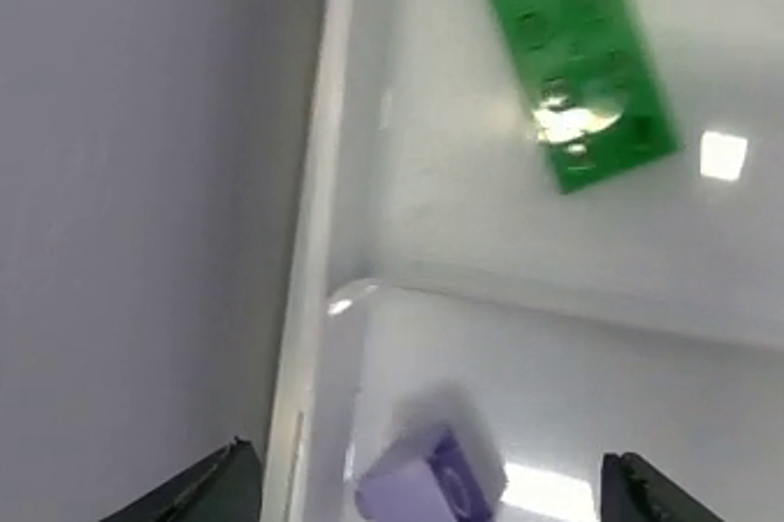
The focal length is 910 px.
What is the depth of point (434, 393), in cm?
25.0
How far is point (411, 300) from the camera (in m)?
0.247
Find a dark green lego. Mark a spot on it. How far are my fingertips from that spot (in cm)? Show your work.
Where the fingertips would meet: pixel (426, 466), depth ≈ 14.9 cm
Dark green lego: pixel (574, 45), depth ≈ 21.6 cm
Ahead = object depth − fingertip depth = 21.6 − 14.9 = 6.7 cm
Right of the fingertips ≈ 3.2 cm
Down from the fingertips ≈ -9.2 cm
Distance = √(ahead² + right² + down²) = √(6.7² + 3.2² + (-9.2)²) = 11.8 cm
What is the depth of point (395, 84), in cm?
23.6
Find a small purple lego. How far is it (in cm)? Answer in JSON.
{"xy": [427, 502], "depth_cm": 22.4}
